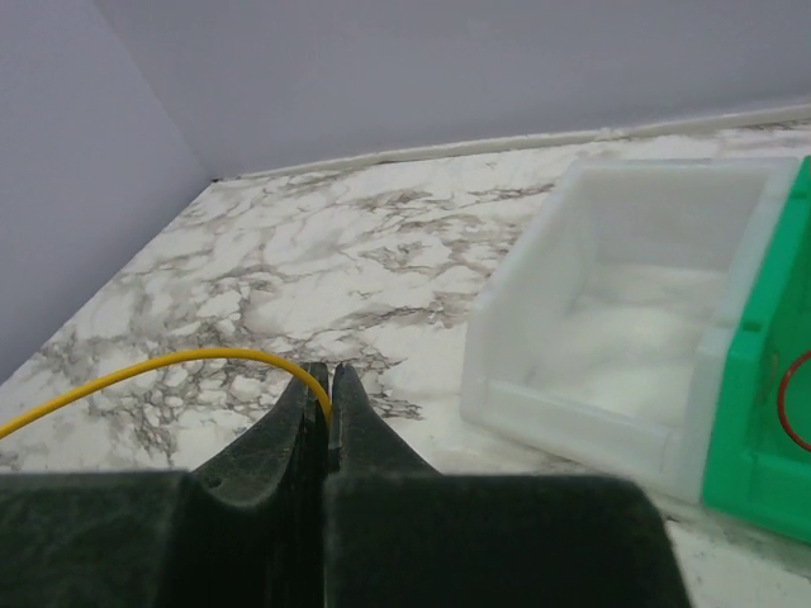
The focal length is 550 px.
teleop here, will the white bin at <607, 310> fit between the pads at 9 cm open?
Nope

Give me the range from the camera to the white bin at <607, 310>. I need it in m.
0.357 m

